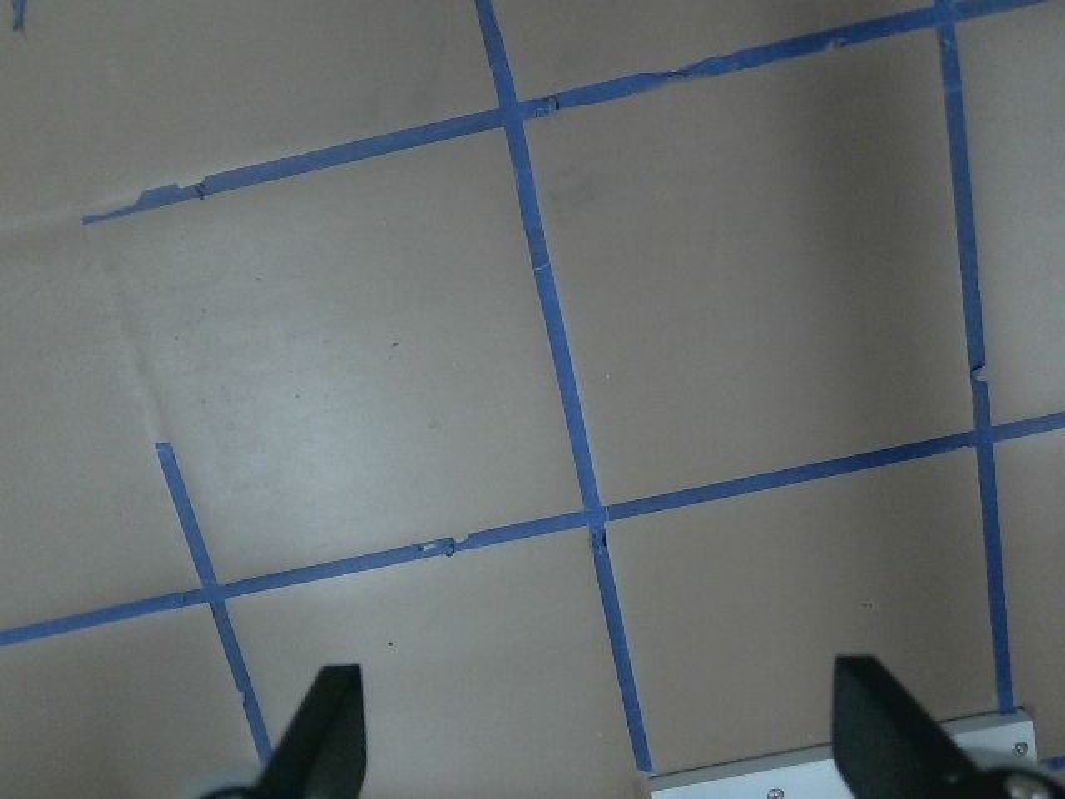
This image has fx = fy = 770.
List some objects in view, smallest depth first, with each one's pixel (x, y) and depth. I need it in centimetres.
blue tape strip: [951, 72], 42.1 cm
blue tape strip: [1029, 428], 46.6 cm
blue tape strip: [89, 620], 49.5 cm

